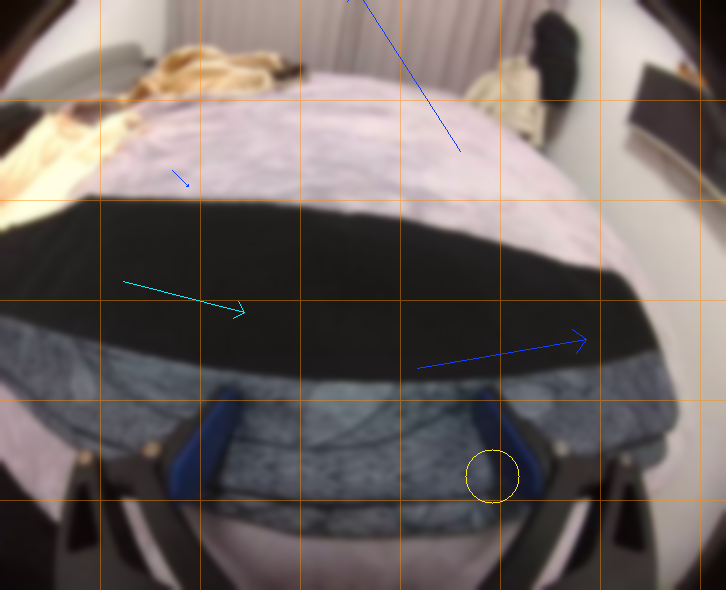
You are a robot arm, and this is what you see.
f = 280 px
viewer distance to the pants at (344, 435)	9.4 cm
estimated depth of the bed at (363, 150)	30.6 cm
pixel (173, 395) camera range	9.5 cm
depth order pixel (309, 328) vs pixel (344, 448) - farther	pixel (309, 328)
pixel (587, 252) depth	25.0 cm
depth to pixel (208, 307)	11.9 cm
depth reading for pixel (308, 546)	6.8 cm
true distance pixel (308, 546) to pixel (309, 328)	8.8 cm
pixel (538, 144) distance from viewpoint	119.1 cm
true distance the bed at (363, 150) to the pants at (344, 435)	32.2 cm
